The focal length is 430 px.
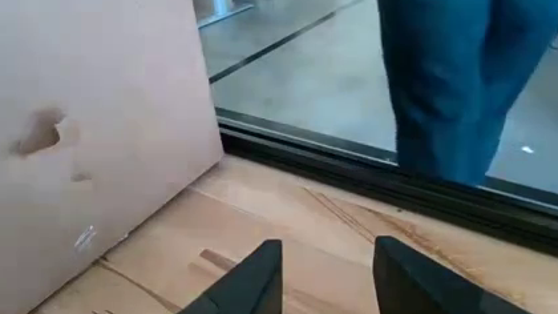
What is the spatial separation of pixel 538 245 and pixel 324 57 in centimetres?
189.3

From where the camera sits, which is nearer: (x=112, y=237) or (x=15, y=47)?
(x=15, y=47)

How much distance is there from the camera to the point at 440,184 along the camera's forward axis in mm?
302

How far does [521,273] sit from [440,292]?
8.34 inches

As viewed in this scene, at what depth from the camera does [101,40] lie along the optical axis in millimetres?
245

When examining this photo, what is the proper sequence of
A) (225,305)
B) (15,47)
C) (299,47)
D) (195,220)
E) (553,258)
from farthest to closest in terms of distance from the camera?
(299,47)
(195,220)
(553,258)
(15,47)
(225,305)

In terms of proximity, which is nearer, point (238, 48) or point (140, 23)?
point (140, 23)

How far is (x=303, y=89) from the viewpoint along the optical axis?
179.5 cm

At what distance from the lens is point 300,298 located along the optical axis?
242mm

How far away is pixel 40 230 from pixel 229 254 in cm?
10.9

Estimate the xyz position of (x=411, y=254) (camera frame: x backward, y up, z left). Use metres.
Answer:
(-0.092, -0.021, -0.029)

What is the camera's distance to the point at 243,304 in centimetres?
6.9

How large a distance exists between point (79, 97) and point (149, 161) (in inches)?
2.66

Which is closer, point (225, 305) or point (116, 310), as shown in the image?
point (225, 305)

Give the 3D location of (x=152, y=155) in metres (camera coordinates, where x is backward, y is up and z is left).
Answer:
(-0.296, 0.001, 0.086)

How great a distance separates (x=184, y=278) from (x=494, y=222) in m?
0.20

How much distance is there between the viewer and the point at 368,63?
6.538 ft

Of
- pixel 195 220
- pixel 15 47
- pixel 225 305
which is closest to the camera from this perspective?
pixel 225 305

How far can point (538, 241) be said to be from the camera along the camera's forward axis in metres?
0.26

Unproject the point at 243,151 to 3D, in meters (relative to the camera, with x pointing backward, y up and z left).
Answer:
(-0.378, 0.005, 0.030)

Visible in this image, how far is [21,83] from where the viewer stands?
215mm

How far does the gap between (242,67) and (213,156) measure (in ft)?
5.78

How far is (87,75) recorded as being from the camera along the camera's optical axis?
24.2 centimetres
